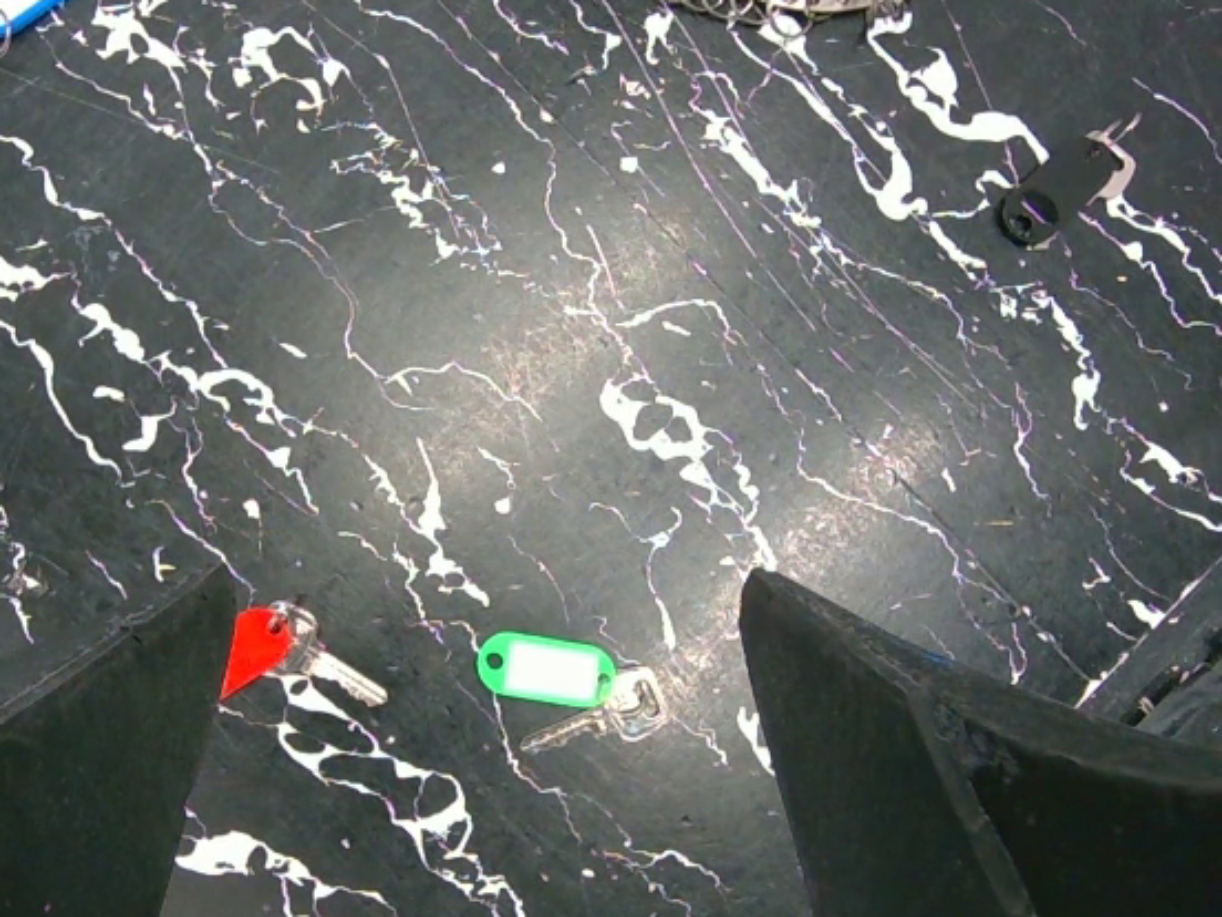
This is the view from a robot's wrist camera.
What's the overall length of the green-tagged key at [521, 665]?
Approx. 1.9 in
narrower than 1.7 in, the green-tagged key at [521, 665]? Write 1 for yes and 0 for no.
1
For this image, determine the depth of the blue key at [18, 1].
Approx. 12.8 in
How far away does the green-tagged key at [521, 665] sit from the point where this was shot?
Approx. 12.0 in
